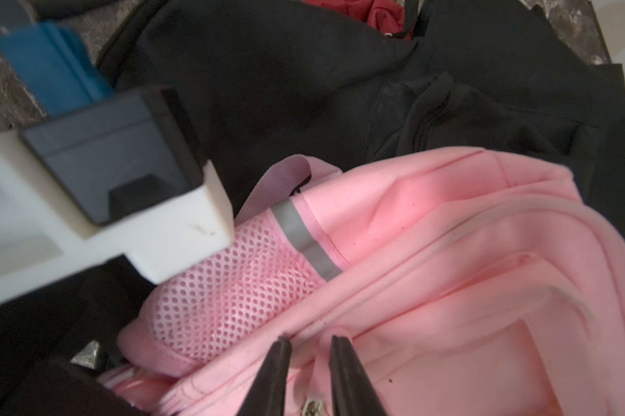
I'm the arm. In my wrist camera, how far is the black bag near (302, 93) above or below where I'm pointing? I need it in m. That's 0.08 metres up, gripper frame.
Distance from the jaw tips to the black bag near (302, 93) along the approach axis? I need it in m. About 0.12 metres, forward only.
